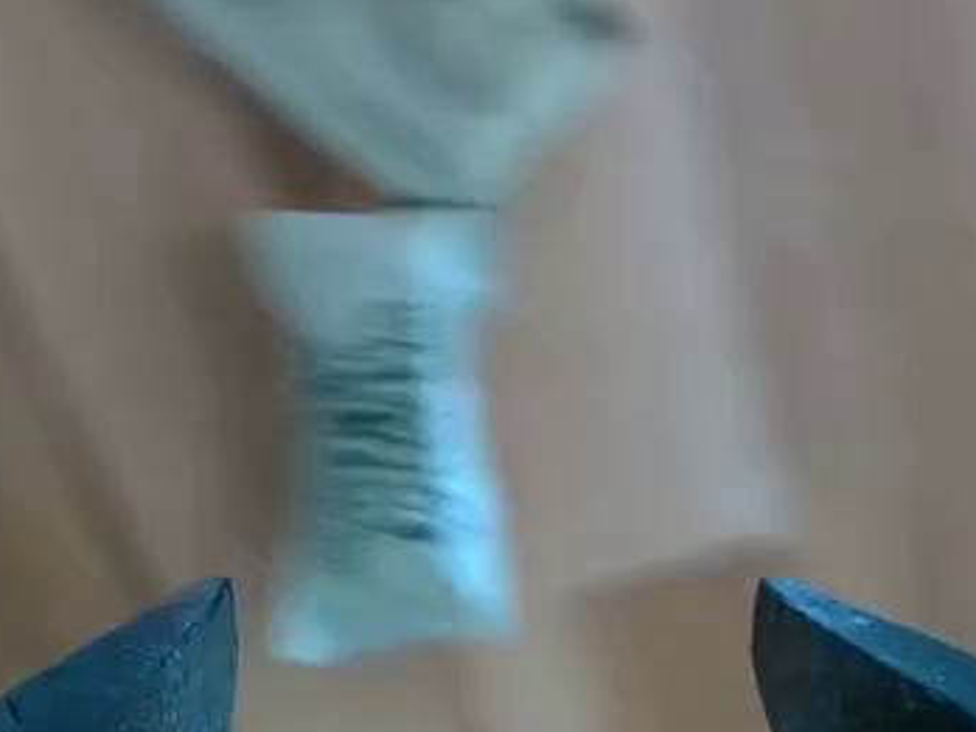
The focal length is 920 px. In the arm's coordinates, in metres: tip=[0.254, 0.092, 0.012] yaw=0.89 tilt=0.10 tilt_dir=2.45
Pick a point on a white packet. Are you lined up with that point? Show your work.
White packet: pixel (380, 281)
Where the gripper would land: (494, 555)
Gap right in the picture ~ -0.016 m
Gap up in the picture ~ 0.037 m
Picture right, in the arm's axes = (cos(yaw), sin(yaw)) = (cos(0.89), sin(0.89)) = (0.629, 0.777)
Picture up, in the arm's axes = (-sin(yaw), cos(yaw)) = (-0.777, 0.629)
Move = gap right * picture right + gap up * picture up = -0.016 * (0.629, 0.777) + 0.037 * (-0.777, 0.629) = (-0.039, 0.011) m
Target = tip + move = (0.254, 0.092) + (-0.039, 0.011) = (0.215, 0.103) m
Length of the move = sqrt((-0.039)**2 + 0.011**2) = 0.041 m
Lined up (within 0.02 m)? 0.041 >= 0.02, so no
